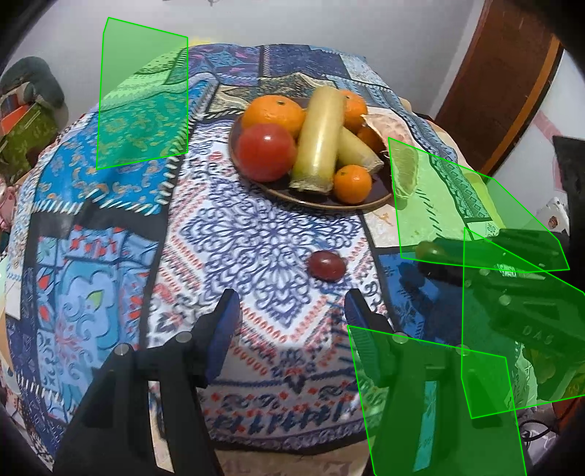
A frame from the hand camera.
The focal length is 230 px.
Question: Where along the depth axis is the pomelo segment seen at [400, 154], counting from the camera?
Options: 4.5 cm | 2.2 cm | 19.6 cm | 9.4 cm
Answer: 19.6 cm

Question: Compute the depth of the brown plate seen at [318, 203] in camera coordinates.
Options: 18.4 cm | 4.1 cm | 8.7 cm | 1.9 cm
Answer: 18.4 cm

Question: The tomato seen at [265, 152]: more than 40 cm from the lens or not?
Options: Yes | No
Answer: No

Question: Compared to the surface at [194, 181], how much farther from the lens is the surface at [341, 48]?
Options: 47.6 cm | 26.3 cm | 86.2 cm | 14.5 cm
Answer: 86.2 cm

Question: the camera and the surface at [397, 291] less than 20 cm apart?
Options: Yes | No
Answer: Yes

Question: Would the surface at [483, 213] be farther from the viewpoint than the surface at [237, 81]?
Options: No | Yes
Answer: No

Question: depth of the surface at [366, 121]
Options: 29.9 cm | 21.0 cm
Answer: 21.0 cm

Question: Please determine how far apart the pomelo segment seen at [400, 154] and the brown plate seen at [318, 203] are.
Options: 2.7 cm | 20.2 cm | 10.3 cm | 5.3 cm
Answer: 10.3 cm

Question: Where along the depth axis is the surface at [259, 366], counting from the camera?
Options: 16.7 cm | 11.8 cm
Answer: 11.8 cm

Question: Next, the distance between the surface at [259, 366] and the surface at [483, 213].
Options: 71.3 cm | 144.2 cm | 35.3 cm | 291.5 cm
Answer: 35.3 cm

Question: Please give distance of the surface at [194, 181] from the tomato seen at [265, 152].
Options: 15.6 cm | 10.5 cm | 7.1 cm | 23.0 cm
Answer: 7.1 cm

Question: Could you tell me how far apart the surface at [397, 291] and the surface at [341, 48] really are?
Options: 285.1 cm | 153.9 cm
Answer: 153.9 cm

